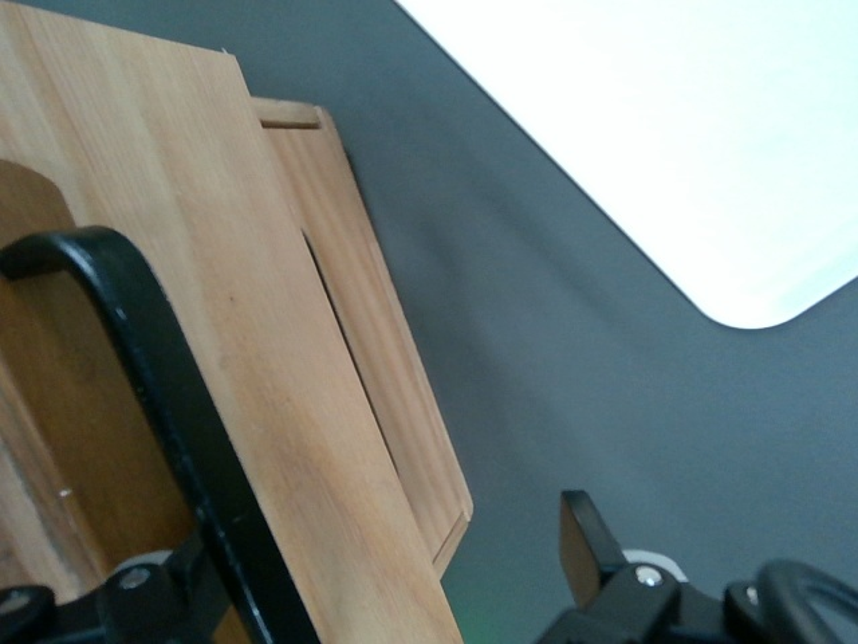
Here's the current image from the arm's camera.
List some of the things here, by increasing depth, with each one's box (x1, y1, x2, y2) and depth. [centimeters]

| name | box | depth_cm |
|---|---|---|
| wooden drawer cabinet | [0, 3, 472, 643] | 19.8 |
| white board | [398, 0, 858, 329] | 28.2 |

